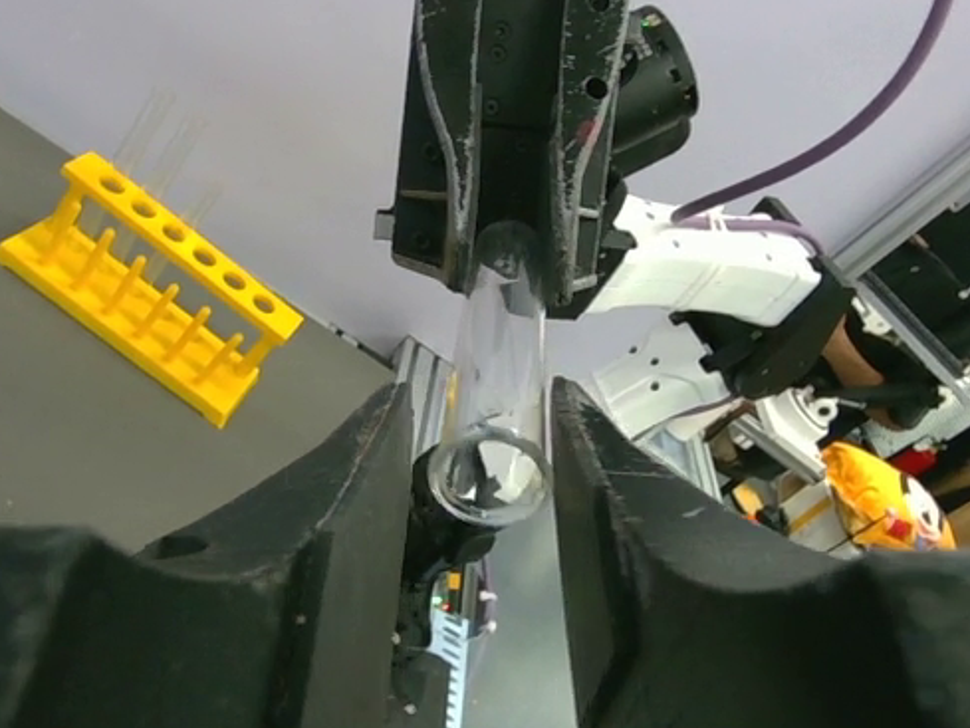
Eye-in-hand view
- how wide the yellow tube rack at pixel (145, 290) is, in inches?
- 4.6in.
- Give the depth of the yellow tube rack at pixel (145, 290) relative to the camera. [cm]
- 68.9cm.
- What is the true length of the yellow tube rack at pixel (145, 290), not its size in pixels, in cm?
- 21.9cm.
